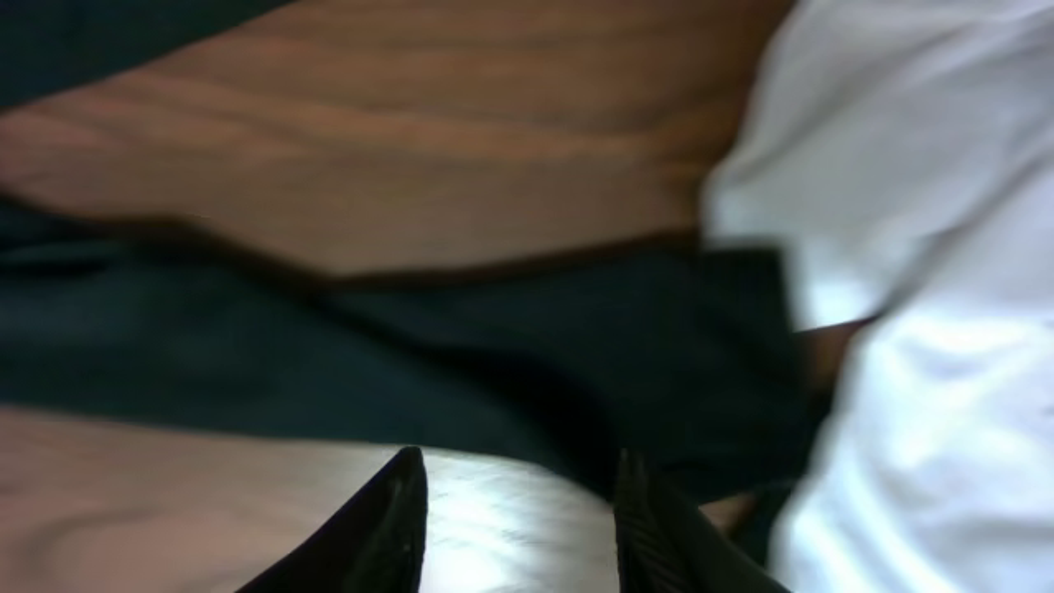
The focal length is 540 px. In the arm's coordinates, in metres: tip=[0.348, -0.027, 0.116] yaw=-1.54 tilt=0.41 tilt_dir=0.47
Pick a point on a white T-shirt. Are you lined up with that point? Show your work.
White T-shirt: at (886, 172)
Where the gripper would land: (579, 362)
Offset right in the image ≈ 0.104 m
Offset up in the image ≈ 0.072 m
Image right, in the arm's axes = (cos(yaw), sin(yaw)) = (cos(-1.54), sin(-1.54)) = (0.031, -1.000)
Image up, in the arm's axes = (-sin(yaw), cos(yaw)) = (1.000, 0.031)
Move = offset right × image right + offset up × image up = 0.104 × (0.031, -1.000) + 0.072 × (1.000, 0.031) = (0.075, -0.102) m
Target = tip + move = (0.348, -0.027) + (0.075, -0.102) = (0.423, -0.129) m
Length of the move = √(0.075² + (-0.102)²) = 0.127 m
Lined up (within 0.02 m)? 0.127 ≥ 0.02, so no
